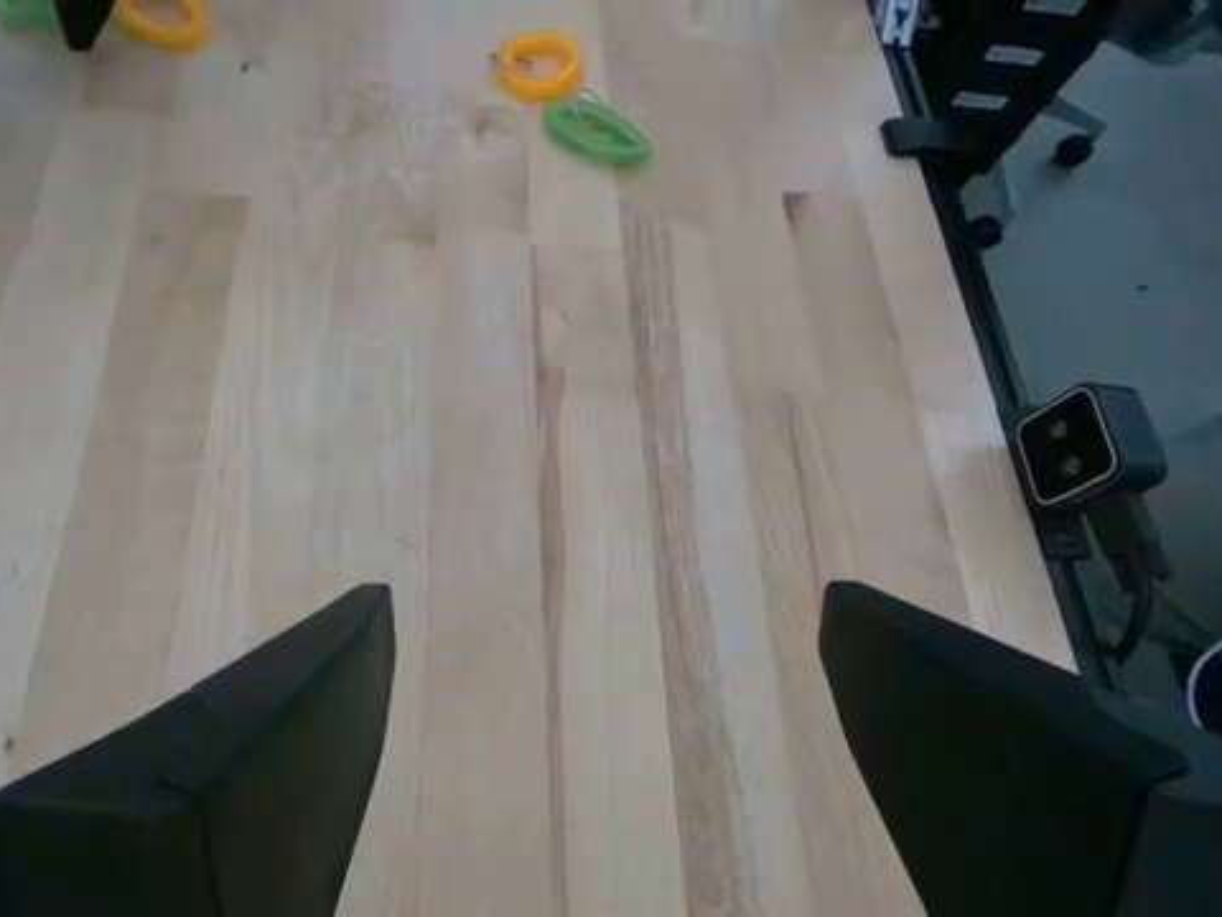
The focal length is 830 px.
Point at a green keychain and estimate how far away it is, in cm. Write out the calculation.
Position in the image: (586, 128)
Endpoints: (553, 102), (637, 164)
Apparent size = √((637 − 553)² + (164 − 102)²) = 104 px
Physical size ≈ 5.8 cm
Depth = focal length × physical size / apparent size = 830 × 5.8 / 104 = 46.3 cm
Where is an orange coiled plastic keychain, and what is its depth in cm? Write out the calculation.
Position in the image: (530, 47)
Endpoints: (495, 66), (584, 66)
Apparent size = 584 − 495 = 89 px
Physical size ≈ 5.0 cm
Depth = focal length × physical size / apparent size = 830 × 5.0 / 89 = 46.6 cm
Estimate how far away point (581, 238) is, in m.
0.414
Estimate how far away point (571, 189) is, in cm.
42.7
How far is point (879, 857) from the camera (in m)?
0.303
